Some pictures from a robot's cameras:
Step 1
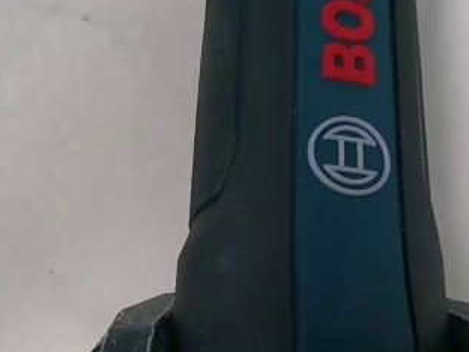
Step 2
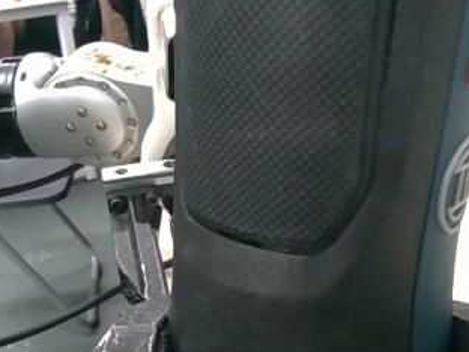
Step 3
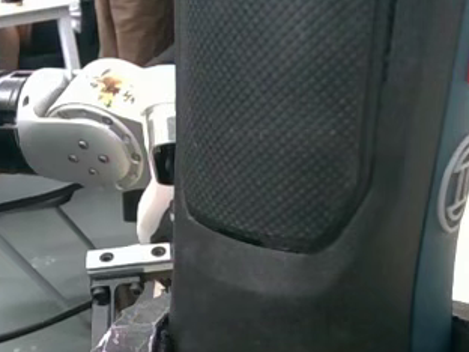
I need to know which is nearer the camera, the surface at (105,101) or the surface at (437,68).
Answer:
The surface at (437,68).
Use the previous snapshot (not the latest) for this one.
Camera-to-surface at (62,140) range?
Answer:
12.1 in.
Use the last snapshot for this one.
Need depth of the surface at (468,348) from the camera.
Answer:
2.9 in.
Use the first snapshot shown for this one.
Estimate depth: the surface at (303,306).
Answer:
2.8 in.
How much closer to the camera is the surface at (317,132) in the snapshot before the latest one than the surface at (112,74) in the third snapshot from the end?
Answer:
2.7 in.
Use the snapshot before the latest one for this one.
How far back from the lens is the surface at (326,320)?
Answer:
2.5 in.
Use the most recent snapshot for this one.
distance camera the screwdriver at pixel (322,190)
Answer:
2.4 in.
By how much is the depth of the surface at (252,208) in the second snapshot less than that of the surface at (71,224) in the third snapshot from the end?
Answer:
2.2 in.
